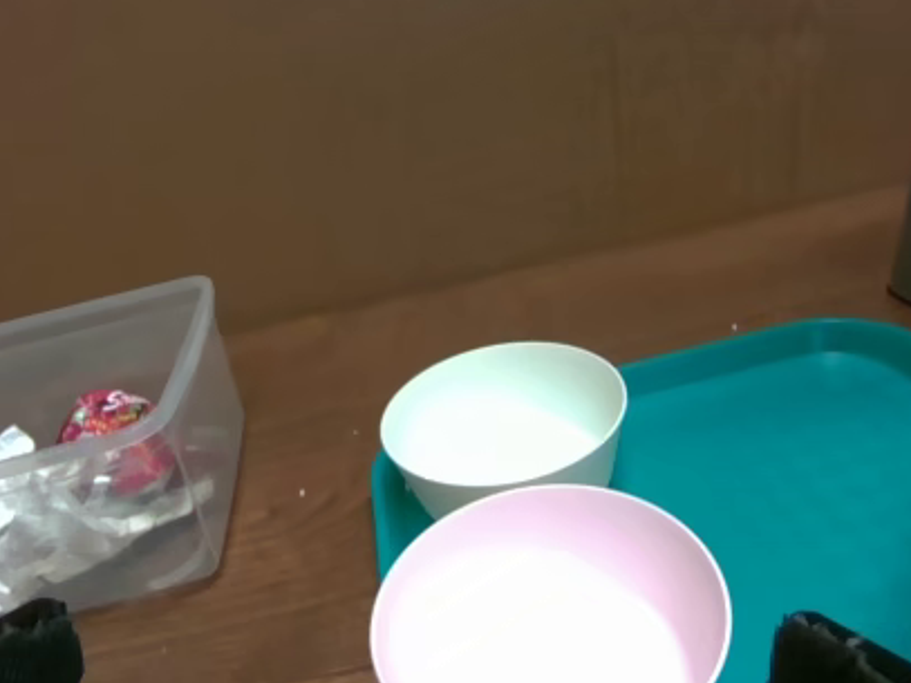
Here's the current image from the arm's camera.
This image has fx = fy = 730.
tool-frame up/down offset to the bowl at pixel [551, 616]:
5 inches down
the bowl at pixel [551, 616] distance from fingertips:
8 inches
